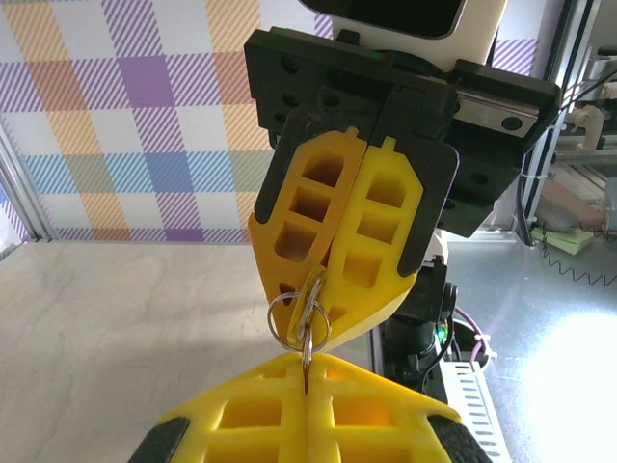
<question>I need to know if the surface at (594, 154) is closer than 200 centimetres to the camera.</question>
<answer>yes</answer>
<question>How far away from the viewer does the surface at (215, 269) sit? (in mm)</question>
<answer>The camera is 685 millimetres from the surface at (215, 269).</answer>
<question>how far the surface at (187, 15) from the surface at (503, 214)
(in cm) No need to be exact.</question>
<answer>About 67 centimetres, straight-line.</answer>
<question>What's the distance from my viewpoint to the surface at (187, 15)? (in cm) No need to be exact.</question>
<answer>Close to 62 centimetres.</answer>
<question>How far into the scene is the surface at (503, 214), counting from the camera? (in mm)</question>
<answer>It's about 733 millimetres away.</answer>
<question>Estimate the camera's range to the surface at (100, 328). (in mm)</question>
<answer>Approximately 572 millimetres.</answer>
